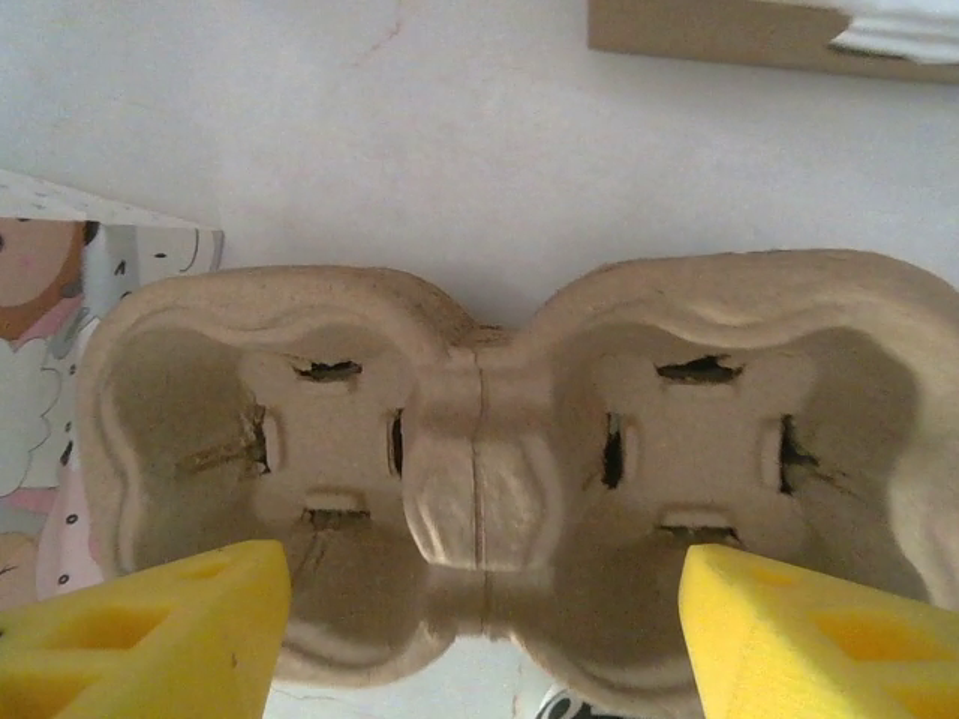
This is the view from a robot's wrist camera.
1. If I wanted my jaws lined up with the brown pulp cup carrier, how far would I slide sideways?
0.6 cm to the left
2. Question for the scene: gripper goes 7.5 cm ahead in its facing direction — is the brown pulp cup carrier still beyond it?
no
